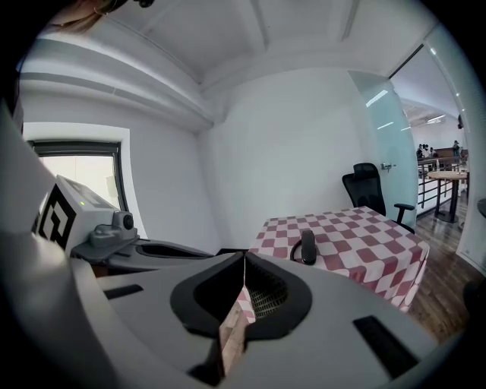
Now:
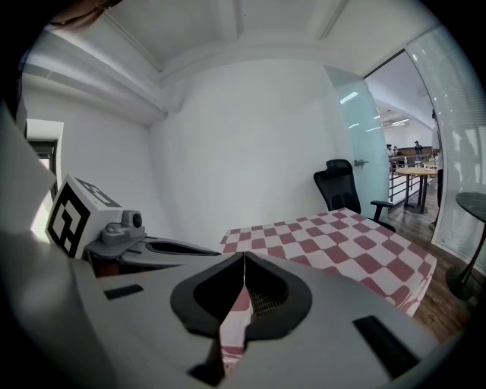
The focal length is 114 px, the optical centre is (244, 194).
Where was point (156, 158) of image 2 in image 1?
[205, 160]
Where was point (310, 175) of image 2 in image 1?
[339, 177]
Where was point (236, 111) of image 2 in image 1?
[273, 121]
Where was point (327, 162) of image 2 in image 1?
[354, 166]
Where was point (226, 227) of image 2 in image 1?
[262, 220]
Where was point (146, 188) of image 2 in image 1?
[197, 184]
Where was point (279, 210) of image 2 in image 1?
[310, 208]
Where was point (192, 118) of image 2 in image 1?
[235, 127]
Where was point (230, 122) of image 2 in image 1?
[268, 131]
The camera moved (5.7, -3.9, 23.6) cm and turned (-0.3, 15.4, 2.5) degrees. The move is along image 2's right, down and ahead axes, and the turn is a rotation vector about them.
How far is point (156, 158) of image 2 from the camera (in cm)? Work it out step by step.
Match in image 1: (205, 160)
Lens distortion: too large to triangulate
Depth ≈ 117.1 cm
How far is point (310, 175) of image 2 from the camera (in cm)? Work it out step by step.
Match in image 1: (339, 177)
Lens distortion: too large to triangulate
Depth ≈ 114.8 cm
